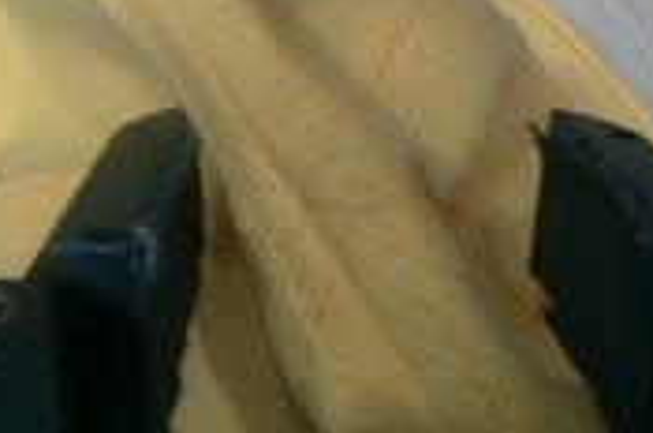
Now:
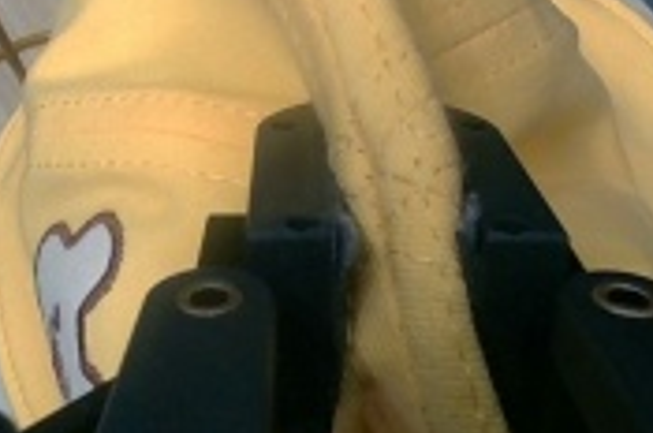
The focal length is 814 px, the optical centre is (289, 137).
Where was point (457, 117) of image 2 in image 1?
moved
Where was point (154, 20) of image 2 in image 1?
moved
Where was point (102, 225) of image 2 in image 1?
moved
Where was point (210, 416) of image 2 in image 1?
on the gripper
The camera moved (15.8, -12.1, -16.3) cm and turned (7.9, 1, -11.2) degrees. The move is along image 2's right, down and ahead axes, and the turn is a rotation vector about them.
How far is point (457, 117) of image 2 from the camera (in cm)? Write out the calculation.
In image 1: it moved, so can't triangulate
Estimated depth ≈ 11.3 cm
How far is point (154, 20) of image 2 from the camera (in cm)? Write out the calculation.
In image 1: it moved, so can't triangulate
Estimated depth ≈ 13.1 cm
